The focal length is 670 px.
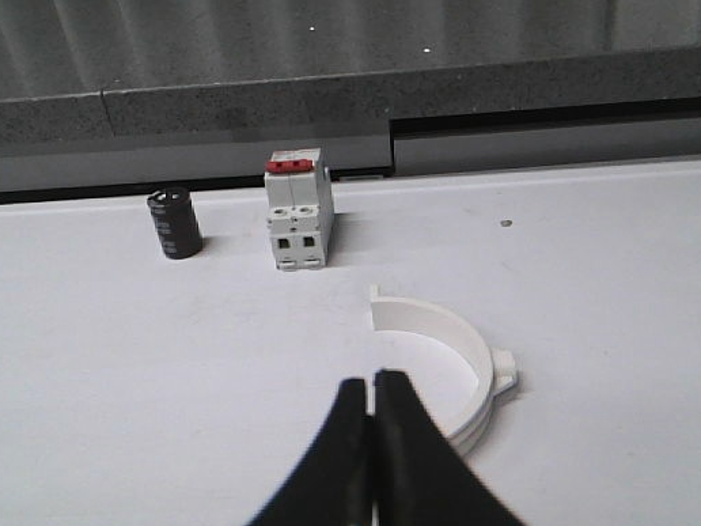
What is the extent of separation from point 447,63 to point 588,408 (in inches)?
11.47

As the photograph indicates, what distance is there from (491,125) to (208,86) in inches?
9.12

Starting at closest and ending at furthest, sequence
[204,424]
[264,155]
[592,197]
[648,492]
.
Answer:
[648,492]
[204,424]
[592,197]
[264,155]

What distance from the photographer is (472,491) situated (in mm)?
78

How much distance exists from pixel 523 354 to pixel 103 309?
0.28 m

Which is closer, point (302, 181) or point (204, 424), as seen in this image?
point (204, 424)

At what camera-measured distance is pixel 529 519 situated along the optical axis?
0.941 feet

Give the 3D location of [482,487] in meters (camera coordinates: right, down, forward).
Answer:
(0.015, 0.026, 0.078)

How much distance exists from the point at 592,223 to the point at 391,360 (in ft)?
0.66

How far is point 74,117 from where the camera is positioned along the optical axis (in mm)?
553

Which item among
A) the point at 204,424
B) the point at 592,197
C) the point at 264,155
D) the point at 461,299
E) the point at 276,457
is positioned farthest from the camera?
the point at 264,155

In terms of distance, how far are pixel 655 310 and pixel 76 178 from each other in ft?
1.60

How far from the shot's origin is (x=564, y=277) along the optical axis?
0.43 meters

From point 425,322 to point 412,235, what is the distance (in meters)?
0.12

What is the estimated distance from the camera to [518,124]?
0.55m

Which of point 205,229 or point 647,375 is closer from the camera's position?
point 647,375

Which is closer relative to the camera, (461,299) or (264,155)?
(461,299)

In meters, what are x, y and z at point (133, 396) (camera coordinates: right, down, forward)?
(-0.121, 0.074, 0.381)

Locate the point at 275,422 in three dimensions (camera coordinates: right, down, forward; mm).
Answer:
(-39, 82, 352)

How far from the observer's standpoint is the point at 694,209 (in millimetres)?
479

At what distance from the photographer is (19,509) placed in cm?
32.4

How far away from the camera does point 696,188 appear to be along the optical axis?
505 mm

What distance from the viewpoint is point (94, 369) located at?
1.326 ft
